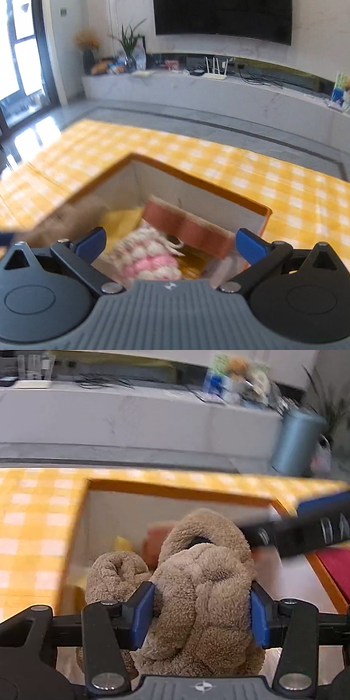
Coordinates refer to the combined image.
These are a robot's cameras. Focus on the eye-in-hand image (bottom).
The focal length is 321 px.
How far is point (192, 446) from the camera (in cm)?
180.5
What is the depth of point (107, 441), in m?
1.640
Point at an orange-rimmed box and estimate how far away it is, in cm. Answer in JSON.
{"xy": [174, 492], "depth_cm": 32.4}
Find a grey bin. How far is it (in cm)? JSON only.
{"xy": [295, 440], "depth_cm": 177.7}
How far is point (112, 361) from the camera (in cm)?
163.5
